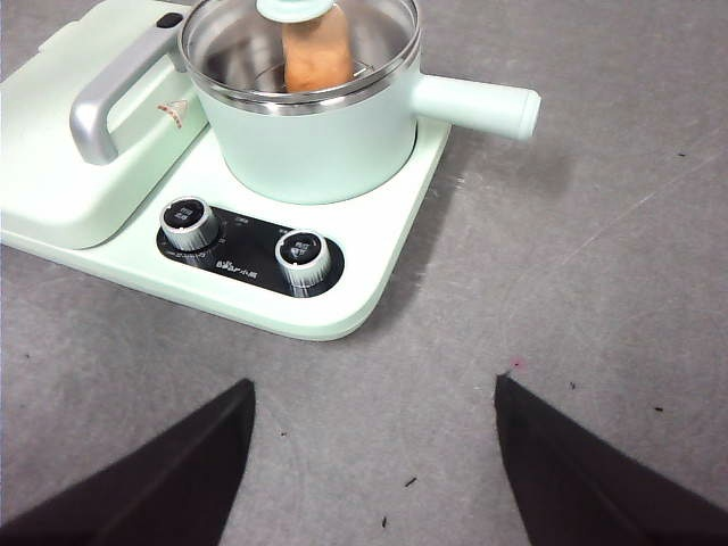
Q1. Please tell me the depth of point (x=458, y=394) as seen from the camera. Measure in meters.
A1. Approximately 0.341 meters.

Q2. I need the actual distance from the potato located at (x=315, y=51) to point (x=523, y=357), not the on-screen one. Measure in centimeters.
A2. Looks like 24.8 centimeters.

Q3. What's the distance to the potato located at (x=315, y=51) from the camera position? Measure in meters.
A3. The potato located at (x=315, y=51) sits about 0.336 meters away.

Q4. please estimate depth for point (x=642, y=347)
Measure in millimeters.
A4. Its depth is about 353 millimeters.

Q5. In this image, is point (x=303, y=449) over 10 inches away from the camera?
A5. Yes.

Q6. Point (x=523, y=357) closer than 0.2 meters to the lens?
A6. No.

